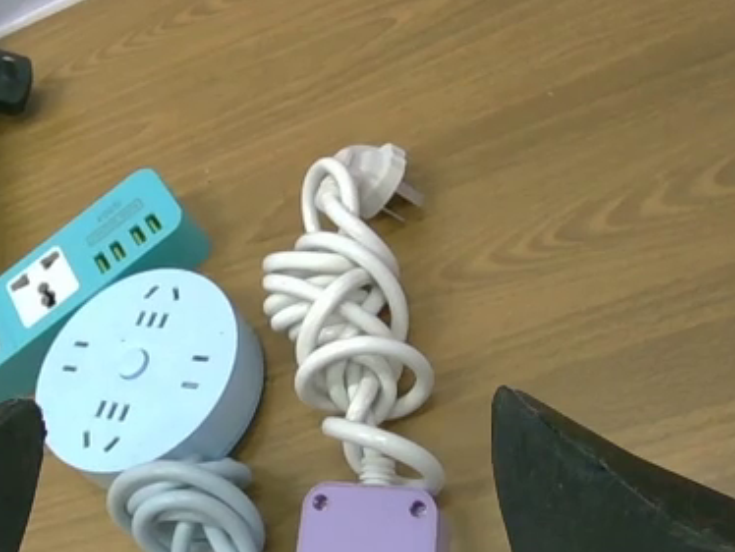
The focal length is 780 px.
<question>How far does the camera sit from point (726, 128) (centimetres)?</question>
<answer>~34.9 cm</answer>
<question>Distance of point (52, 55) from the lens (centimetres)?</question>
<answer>~50.4 cm</answer>
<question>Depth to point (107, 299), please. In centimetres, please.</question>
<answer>~35.0 cm</answer>
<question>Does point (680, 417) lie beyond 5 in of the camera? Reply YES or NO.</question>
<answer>YES</answer>
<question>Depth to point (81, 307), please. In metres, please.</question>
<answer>~0.354 m</answer>
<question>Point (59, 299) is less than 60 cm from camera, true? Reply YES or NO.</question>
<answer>YES</answer>
